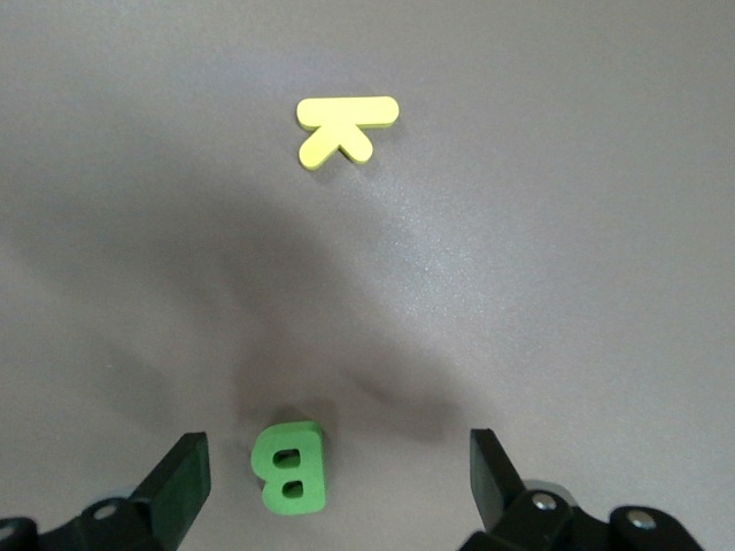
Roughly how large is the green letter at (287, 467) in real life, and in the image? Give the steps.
Real size ~ 3.1 cm
Endpoints: (284, 424), (291, 514)
Apparent size = sqrt((291 - 284)**2 + (514 - 424)**2) = 90 px
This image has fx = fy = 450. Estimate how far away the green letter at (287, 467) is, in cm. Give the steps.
Distance from the camera = focal length * real size / apparent size = 450 * 3.1 / 90 = 15.5 cm
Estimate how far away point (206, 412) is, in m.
0.156
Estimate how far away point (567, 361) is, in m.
0.168
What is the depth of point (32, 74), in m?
0.140
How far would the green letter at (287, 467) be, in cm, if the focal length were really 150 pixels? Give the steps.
Distance from the camera = focal length * real size / apparent size = 150 * 3.1 / 90 = 5.2 cm
